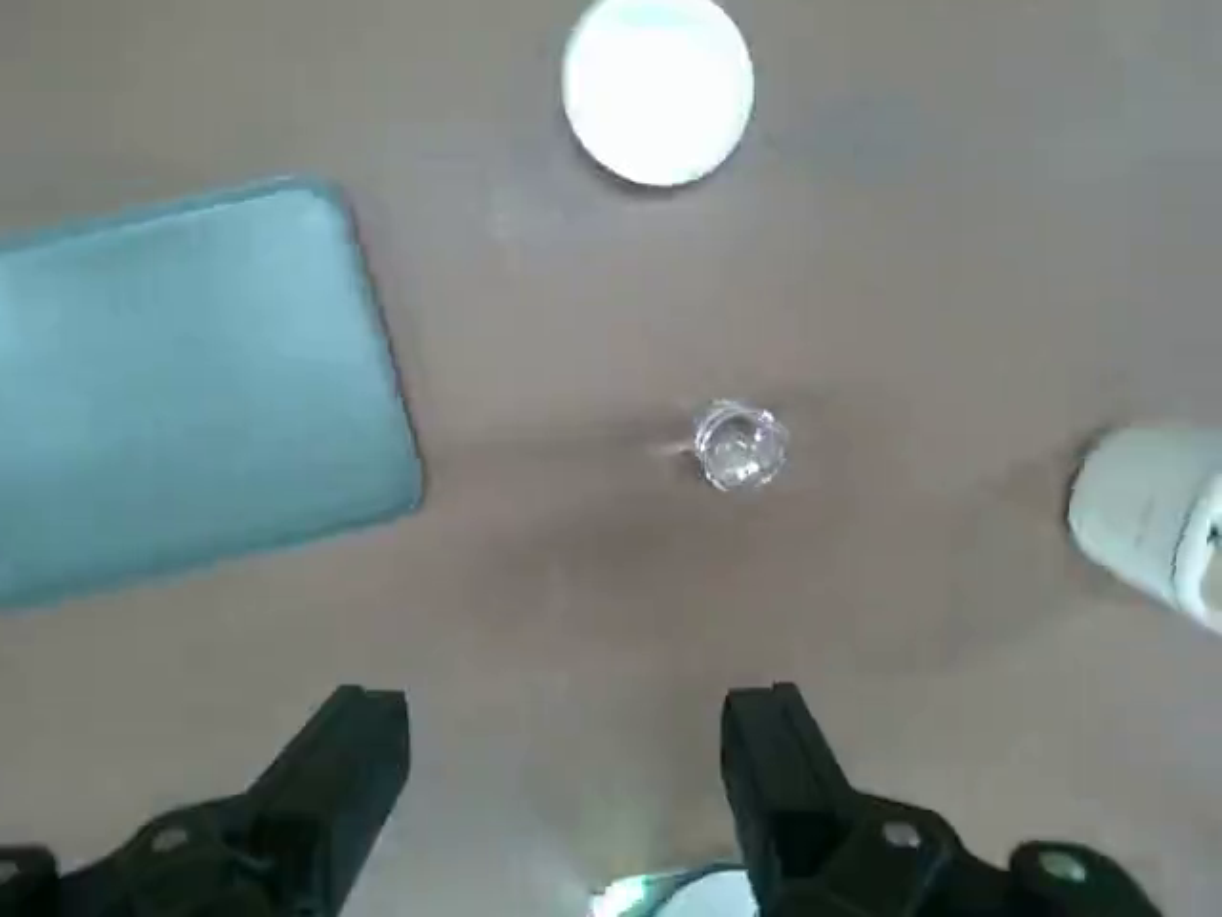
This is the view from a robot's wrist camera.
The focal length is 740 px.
(1) Ignore everything else; how wide is the measuring cup in millimetres? Leave out the unit.
Solution: 72
(2) How much is the distance from the worktop seen at (860, 251) to the grey tray seen at (189, 384) in millimetres? Leave out the unit.
Solution: 497
